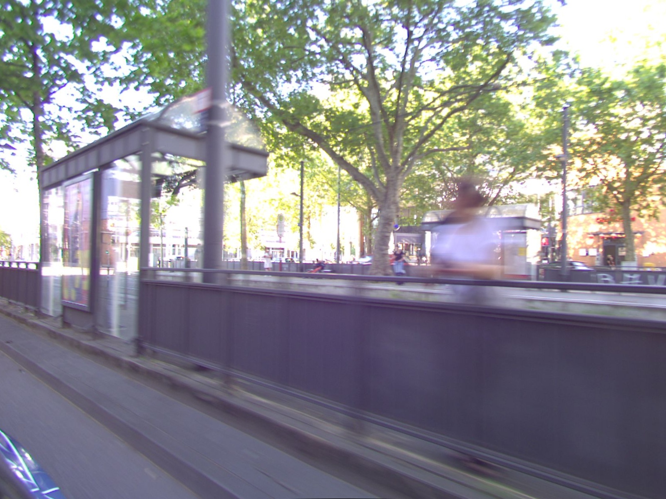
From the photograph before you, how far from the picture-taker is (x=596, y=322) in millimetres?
8177

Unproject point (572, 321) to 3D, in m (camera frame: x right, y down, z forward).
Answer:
(5.22, 1.52, 8.88)

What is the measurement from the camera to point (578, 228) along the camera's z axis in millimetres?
48754

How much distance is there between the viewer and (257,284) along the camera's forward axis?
19056 mm

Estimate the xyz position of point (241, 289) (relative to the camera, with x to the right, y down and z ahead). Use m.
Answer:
(-3.92, 1.65, 17.92)

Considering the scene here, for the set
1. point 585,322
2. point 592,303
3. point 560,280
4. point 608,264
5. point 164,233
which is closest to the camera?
point 560,280

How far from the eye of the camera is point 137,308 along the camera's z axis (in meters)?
8.49

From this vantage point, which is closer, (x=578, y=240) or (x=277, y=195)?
(x=277, y=195)

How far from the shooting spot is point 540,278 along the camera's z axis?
178 centimetres

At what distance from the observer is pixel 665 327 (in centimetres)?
792

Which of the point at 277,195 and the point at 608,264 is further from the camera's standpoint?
the point at 277,195

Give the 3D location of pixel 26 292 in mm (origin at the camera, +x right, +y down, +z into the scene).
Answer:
(-5934, 812, 8222)

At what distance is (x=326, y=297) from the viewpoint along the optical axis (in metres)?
13.6

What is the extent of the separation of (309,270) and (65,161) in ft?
18.5

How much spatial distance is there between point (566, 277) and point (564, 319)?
6892 mm

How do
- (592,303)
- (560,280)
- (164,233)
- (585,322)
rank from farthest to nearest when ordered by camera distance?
(164,233) > (592,303) > (585,322) > (560,280)

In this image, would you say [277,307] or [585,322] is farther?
[277,307]

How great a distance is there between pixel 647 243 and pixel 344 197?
109 ft

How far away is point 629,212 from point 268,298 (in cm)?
2718

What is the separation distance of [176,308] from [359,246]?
6374 cm

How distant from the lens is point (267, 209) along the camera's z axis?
46.0 meters

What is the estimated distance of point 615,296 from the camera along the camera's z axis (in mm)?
11942

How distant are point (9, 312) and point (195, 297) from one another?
5929mm
